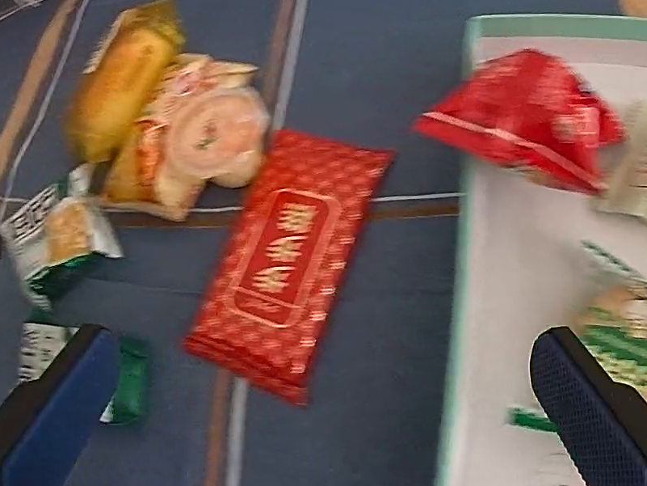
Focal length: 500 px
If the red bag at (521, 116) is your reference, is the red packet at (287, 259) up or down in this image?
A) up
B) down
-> B)
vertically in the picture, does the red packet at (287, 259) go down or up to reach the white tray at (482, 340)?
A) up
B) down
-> B)
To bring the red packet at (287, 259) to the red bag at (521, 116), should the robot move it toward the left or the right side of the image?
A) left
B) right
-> B)
